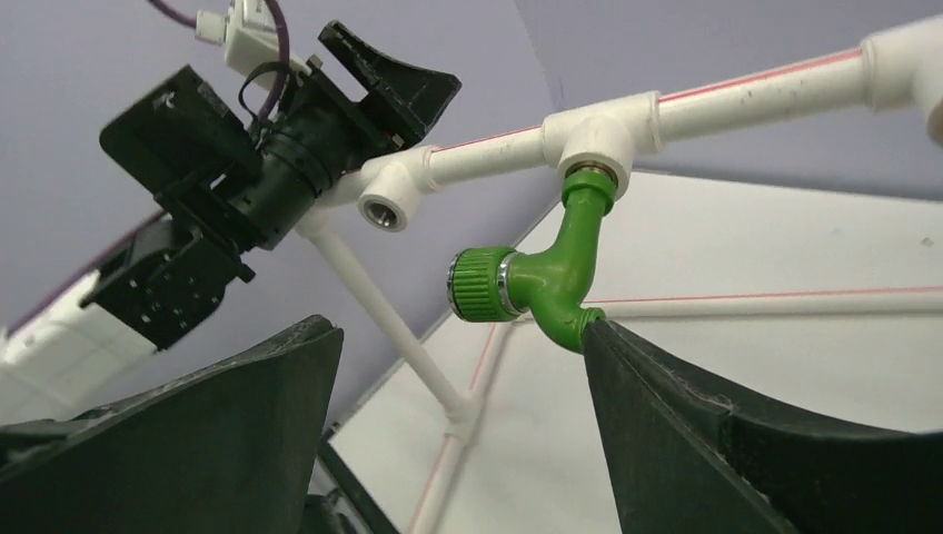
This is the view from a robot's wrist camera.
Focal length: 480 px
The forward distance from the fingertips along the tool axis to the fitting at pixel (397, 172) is 18.2cm.
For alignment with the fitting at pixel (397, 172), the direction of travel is left.
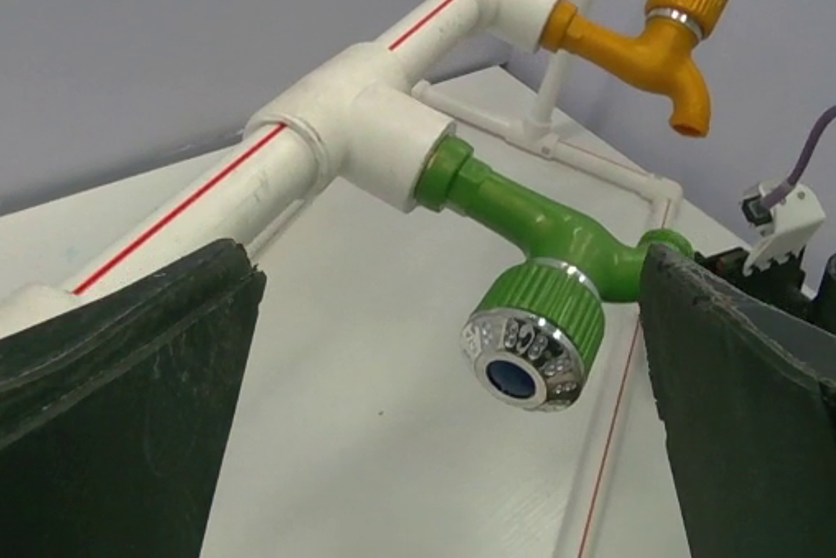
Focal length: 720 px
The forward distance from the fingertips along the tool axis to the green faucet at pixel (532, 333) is 0.8cm.
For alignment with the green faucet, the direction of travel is right.
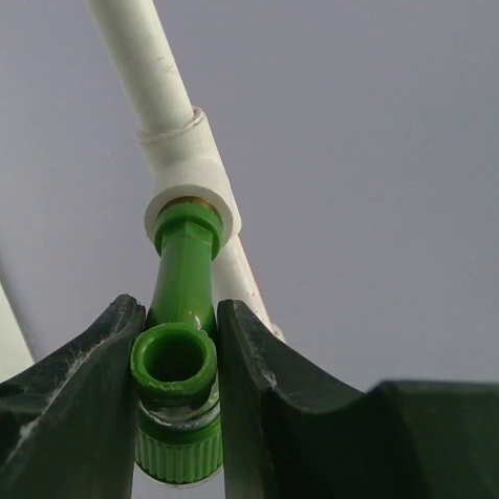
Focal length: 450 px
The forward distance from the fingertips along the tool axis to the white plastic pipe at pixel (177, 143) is 7.7cm.
